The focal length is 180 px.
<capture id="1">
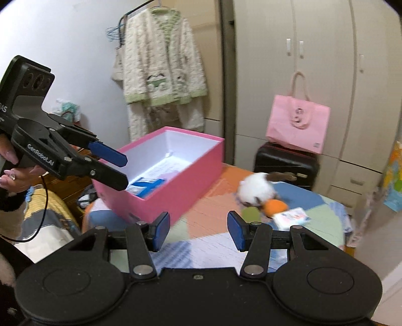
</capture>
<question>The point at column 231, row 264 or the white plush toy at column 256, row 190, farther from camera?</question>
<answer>The white plush toy at column 256, row 190</answer>
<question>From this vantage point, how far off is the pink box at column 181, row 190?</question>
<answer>14.5 inches</answer>
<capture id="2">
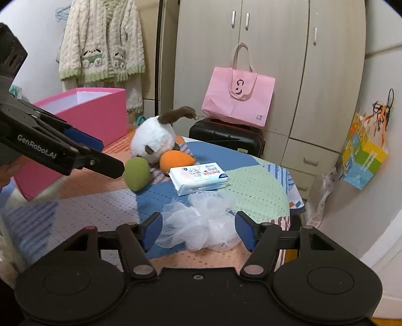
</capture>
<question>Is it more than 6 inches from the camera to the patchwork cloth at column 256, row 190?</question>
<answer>Yes</answer>
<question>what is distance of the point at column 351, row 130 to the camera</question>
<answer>23.0 inches</answer>
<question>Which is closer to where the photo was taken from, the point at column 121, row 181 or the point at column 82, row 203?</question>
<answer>The point at column 82, row 203</answer>
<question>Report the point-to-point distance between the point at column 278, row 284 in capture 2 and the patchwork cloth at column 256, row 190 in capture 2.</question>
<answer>9.8 inches</answer>
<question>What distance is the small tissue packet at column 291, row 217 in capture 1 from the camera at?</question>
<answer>13.7 inches</answer>
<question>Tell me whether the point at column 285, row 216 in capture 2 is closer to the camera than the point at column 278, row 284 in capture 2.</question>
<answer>No</answer>
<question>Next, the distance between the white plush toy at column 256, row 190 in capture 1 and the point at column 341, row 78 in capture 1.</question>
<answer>34.4 inches</answer>
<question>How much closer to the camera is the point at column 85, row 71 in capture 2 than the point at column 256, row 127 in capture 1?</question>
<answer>13.0 inches</answer>
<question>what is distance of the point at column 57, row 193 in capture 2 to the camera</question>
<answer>9.1 inches</answer>
